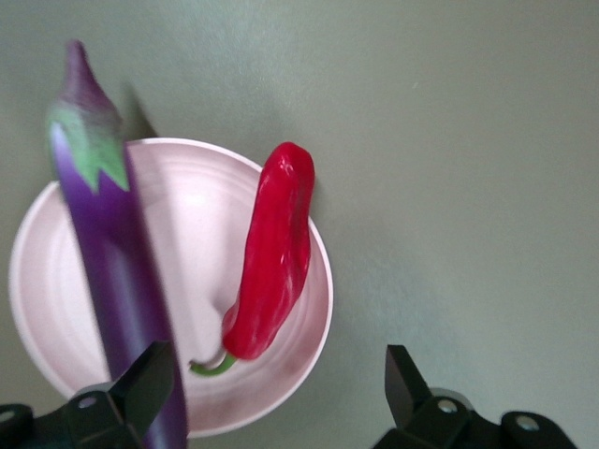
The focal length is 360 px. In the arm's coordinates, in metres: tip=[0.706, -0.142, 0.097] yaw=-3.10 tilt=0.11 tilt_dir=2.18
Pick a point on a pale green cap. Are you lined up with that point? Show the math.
Pale green cap: pixel (92, 145)
Spot straight below the gripper: (279, 321)
Error right in the picture ≈ -0.087 m
Error up in the picture ≈ 0.101 m
Picture right, in the arm's axes = (cos(yaw), sin(yaw)) = (cos(-3.10), sin(-3.10)) = (-0.999, -0.042)
Picture up, in the arm's axes = (-sin(yaw), cos(yaw)) = (0.042, -0.999)
Move = error right · picture right + error up · picture up = -0.087 · (-0.999, -0.042) + 0.101 · (0.042, -0.999) = (0.091, -0.097) m
Target = tip + move = (0.706, -0.142) + (0.091, -0.097) = (0.797, -0.239) m
Length of the move = √(0.091² + (-0.097)²) = 0.133 m
Lined up (within 0.02 m)? 0.133 ≥ 0.02, so no
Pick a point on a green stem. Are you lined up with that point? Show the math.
Green stem: pixel (217, 368)
Spot straight below the gripper: (279, 321)
Error right in the picture ≈ -0.046 m
Error up in the picture ≈ -0.052 m
Picture right, in the arm's axes = (cos(yaw), sin(yaw)) = (cos(-3.10), sin(-3.10)) = (-0.999, -0.042)
Picture up, in the arm's axes = (-sin(yaw), cos(yaw)) = (0.042, -0.999)
Move = error right · picture right + error up · picture up = -0.046 · (-0.999, -0.042) + (-0.052) · (0.042, -0.999) = (0.044, 0.054) m
Target = tip + move = (0.706, -0.142) + (0.044, 0.054) = (0.750, -0.088) m
Length of the move = √(0.044² + 0.054²) = 0.070 m
Lined up (within 0.02 m)? 0.070 ≥ 0.02, so no
